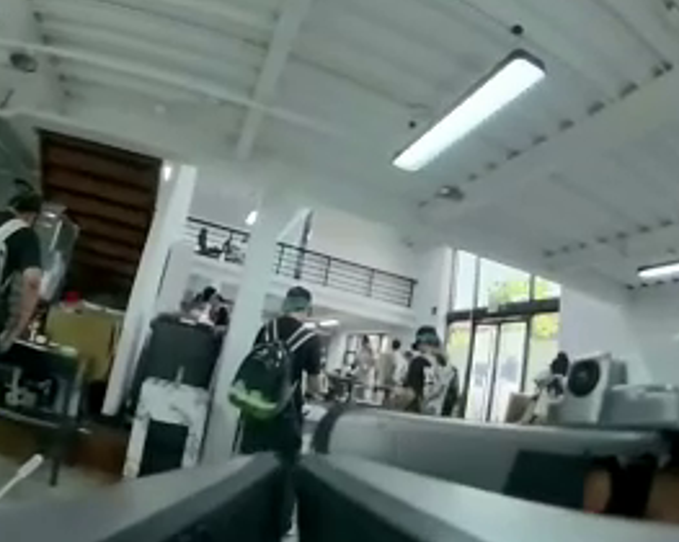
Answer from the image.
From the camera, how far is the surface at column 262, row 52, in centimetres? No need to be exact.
Roughly 211 cm
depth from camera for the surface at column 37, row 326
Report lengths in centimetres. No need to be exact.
Roughly 239 cm
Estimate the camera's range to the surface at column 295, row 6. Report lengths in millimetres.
Roughly 1605 mm
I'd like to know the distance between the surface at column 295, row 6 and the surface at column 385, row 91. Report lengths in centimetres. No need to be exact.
Roughly 88 cm
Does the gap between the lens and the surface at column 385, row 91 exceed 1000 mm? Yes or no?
Yes
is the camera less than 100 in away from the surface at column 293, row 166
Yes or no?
No
